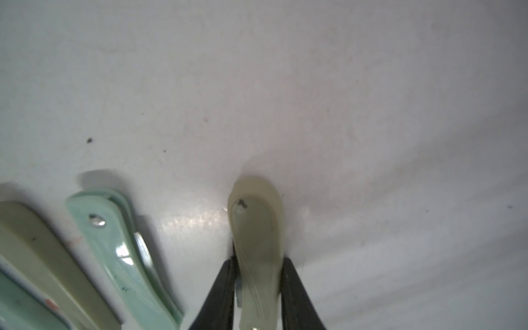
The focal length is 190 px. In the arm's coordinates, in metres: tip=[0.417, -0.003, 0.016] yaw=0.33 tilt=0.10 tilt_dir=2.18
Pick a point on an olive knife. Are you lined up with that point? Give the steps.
Olive knife: at (257, 229)
Going straight down, the gripper lands at: (257, 270)
Error right in the image ≈ 0.000 m
Error up in the image ≈ 0.032 m
Image right, in the arm's axes = (cos(yaw), sin(yaw)) = (cos(0.33), sin(0.33)) = (0.946, 0.324)
Image up, in the arm's axes = (-sin(yaw), cos(yaw)) = (-0.324, 0.946)
Move = error right × image right + error up × image up = 0.000 × (0.946, 0.324) + 0.032 × (-0.324, 0.946) = (-0.010, 0.030) m
New position = tip + move = (0.417, -0.003) + (-0.010, 0.030) = (0.407, 0.027) m
Length of the move = √((-0.010)² + 0.030²) = 0.032 m
Lined up (within 0.02 m)? 0.032 ≥ 0.02, so no
